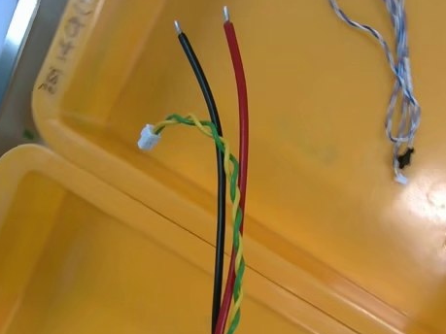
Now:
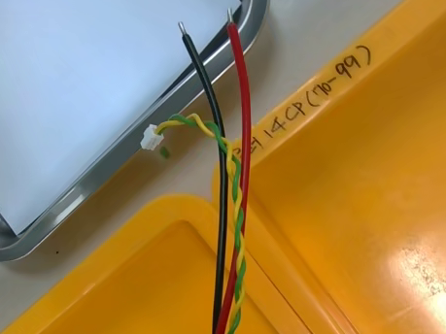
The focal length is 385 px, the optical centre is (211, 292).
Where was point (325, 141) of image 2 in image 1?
[160, 60]
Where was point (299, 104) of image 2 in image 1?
[76, 15]
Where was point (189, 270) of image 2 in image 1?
[95, 233]
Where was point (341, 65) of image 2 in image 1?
out of view
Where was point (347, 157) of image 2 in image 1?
[187, 66]
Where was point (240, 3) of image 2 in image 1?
out of view
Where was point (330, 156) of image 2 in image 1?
[172, 72]
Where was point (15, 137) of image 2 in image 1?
out of view
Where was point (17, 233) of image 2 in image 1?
out of view
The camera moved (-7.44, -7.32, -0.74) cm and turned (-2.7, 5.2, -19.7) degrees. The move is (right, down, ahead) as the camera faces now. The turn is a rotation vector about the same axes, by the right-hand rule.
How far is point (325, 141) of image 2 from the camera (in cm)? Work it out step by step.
In image 1: (160, 60)
Lens distortion: small
Without the rotation = (160, 60) rotated by (2.7, -5.2, 19.7) degrees = (211, 23)
Shift in y = 23 - 141 = -118 px
Pixels from centre = 23 - 292 = -269 px
Depth = (focal length * move down - pixels from centre * move ahead) / shift = (385 * (-7.32) - (-269) * (-0.74)) / (-118) = (-2818.2 - 199.06) / (-118) = -3017.26 / (-118) = 25.6 cm
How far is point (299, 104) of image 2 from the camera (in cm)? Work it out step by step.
In image 1: (76, 15)
Lens distortion: too large to triangulate
Estimated depth ~ 18.5 cm
